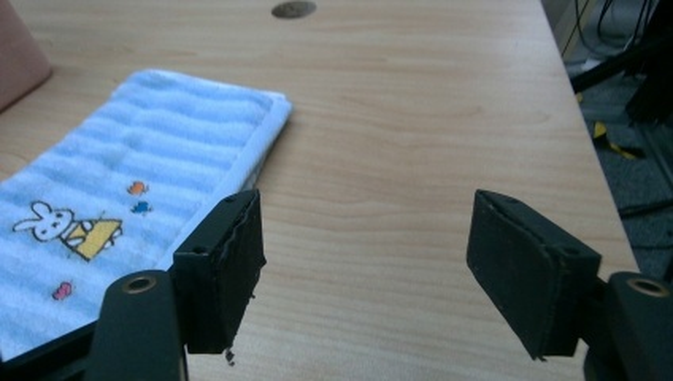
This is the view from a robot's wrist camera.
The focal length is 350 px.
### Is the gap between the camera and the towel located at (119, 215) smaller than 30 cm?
yes

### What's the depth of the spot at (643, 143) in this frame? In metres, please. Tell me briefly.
The camera is separated from the spot at (643, 143) by 1.018 m.

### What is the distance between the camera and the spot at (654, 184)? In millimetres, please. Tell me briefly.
Measured from the camera, the spot at (654, 184) is 926 mm away.

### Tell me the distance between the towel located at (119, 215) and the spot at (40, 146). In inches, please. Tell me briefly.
The 3D distance between the towel located at (119, 215) and the spot at (40, 146) comes to 5.1 in.

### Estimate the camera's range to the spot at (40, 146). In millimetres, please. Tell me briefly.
Relative to the camera, the spot at (40, 146) sits at a depth of 245 mm.

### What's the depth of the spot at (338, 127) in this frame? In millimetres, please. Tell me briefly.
The spot at (338, 127) appears at a camera distance of 234 mm.

